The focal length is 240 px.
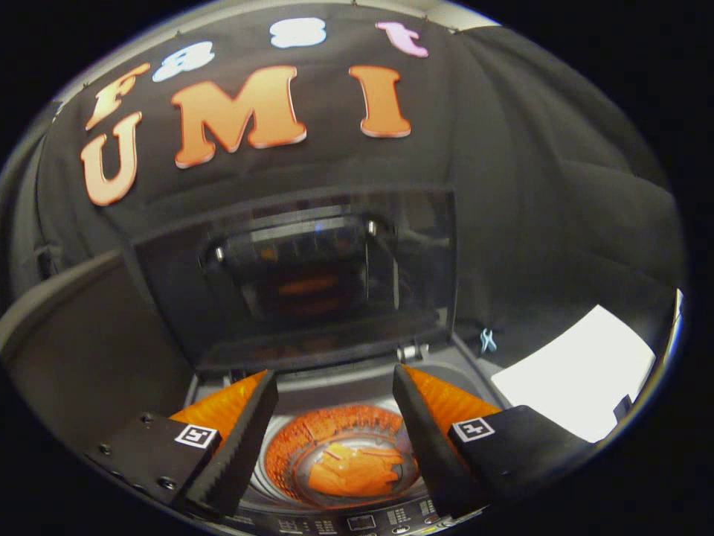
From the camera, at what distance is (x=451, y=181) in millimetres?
727

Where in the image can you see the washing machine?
[334,386]

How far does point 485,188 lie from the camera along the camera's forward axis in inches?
30.07

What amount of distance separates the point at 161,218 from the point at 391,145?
0.747m

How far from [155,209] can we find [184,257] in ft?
1.751

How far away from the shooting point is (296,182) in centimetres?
60.9

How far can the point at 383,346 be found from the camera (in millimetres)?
311

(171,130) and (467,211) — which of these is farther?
(467,211)

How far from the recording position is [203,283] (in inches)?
9.47

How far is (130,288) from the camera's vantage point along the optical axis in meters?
0.198

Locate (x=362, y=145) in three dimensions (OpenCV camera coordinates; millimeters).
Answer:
(25, -408, 612)

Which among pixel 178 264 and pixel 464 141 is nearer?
pixel 178 264

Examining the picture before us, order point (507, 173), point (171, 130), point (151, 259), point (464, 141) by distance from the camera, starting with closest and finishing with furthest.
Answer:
point (151, 259), point (171, 130), point (464, 141), point (507, 173)

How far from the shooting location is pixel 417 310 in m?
0.309

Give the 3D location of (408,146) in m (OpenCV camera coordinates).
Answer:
(0.171, -0.433, 0.644)

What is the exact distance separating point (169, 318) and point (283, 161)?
0.533 meters

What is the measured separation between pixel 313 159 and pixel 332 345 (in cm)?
55.3

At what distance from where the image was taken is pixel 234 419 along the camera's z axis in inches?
2.97
